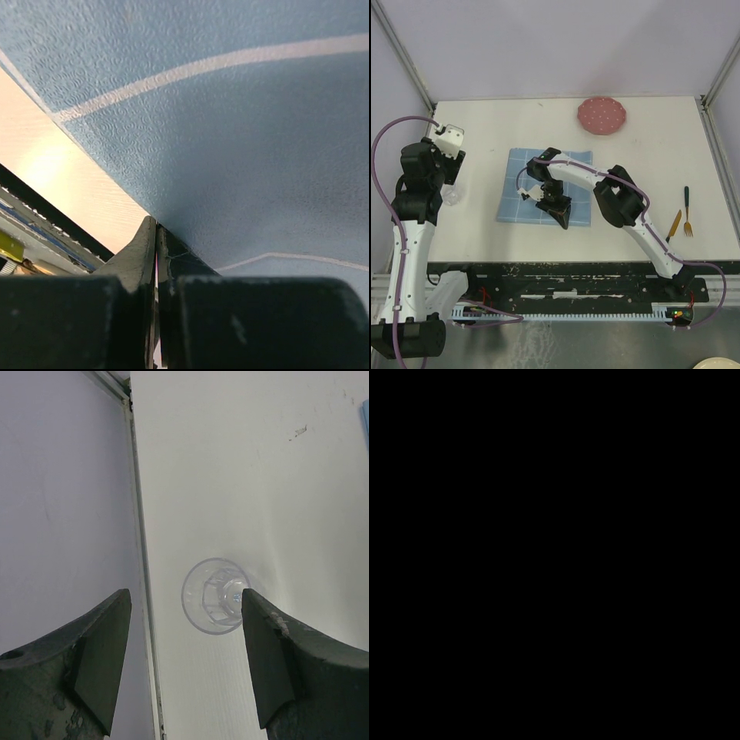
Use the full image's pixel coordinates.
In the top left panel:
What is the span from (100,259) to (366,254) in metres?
0.269

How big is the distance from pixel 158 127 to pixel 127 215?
0.090 meters

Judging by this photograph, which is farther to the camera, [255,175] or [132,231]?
[132,231]

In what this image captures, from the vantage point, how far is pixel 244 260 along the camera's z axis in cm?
14.9

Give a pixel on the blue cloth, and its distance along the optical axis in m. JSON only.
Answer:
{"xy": [237, 115], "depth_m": 0.078}

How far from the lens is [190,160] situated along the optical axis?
0.328 ft

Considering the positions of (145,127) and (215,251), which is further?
(215,251)

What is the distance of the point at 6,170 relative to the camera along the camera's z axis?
0.713 feet

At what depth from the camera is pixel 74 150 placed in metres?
0.127

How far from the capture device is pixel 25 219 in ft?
0.979

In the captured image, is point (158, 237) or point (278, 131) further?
point (158, 237)

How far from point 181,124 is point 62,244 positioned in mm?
291

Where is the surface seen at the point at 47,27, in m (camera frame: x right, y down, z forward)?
(-0.035, -0.040, 0.074)

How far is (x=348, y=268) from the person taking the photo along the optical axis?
122mm

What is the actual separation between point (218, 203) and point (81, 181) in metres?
0.079

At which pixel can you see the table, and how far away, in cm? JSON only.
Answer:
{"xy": [14, 131], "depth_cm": 13.5}

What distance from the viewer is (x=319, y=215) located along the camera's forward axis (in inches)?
3.93

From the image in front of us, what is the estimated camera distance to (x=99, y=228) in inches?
8.71

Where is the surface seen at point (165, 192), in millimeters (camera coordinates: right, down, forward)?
(-8, 3, 123)
